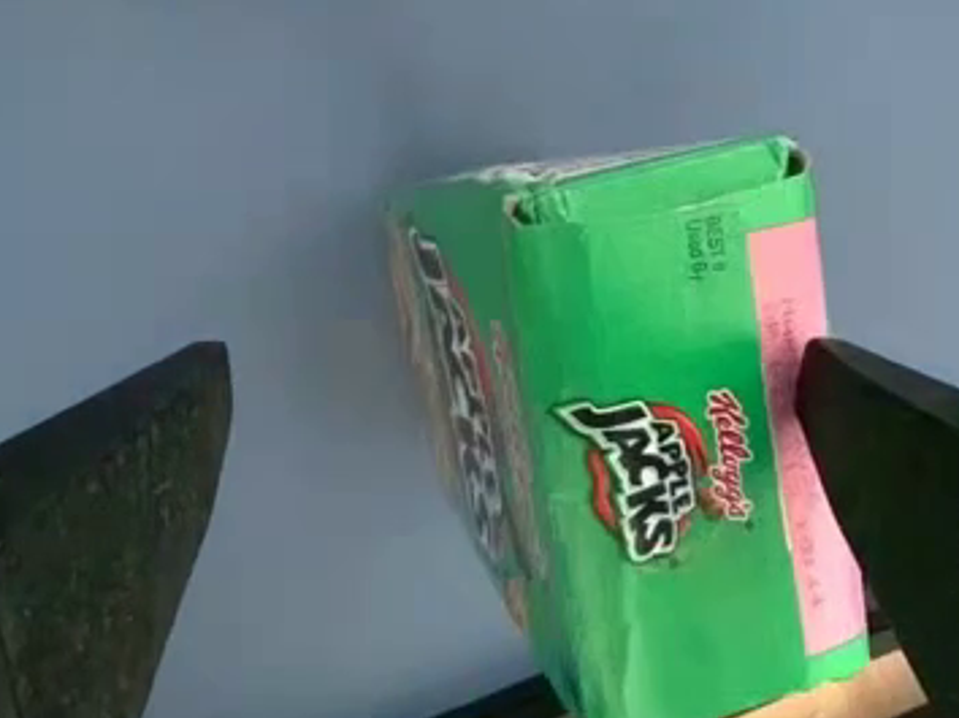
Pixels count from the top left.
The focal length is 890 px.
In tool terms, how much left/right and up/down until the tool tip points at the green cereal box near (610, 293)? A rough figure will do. It needs 8 mm to the right and 13 mm up.
